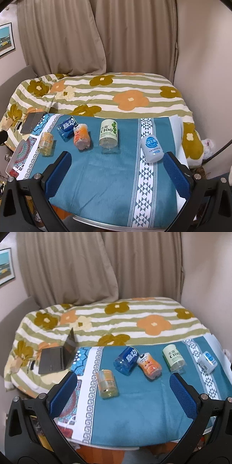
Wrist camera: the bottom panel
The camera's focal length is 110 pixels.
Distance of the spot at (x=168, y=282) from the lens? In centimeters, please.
119.2 cm.
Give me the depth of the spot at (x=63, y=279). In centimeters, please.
112.2 cm.
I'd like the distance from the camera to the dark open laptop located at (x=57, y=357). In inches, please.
30.6 in.
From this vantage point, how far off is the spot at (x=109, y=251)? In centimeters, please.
88.3 cm.
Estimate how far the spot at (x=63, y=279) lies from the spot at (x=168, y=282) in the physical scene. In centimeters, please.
144.7 cm.
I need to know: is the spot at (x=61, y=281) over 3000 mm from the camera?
No.
